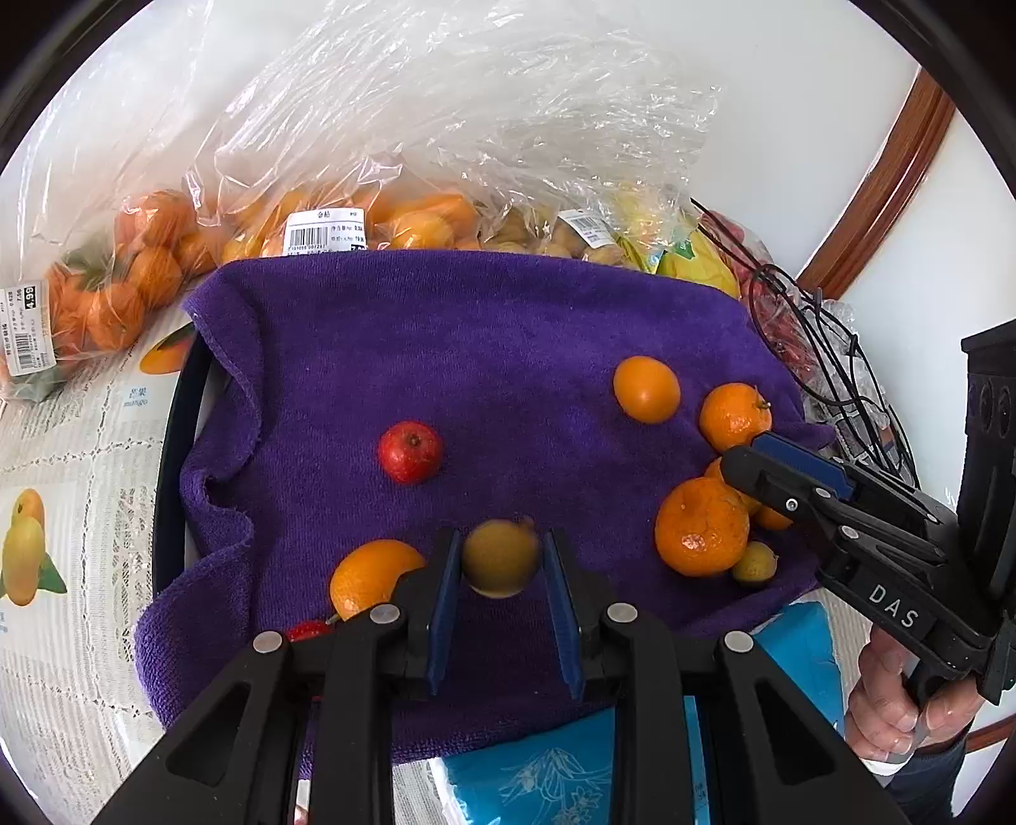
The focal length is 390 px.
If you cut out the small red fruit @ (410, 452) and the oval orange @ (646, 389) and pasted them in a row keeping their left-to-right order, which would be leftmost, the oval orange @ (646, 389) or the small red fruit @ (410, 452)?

The small red fruit.

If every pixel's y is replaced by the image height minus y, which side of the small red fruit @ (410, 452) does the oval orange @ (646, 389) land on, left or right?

Right.

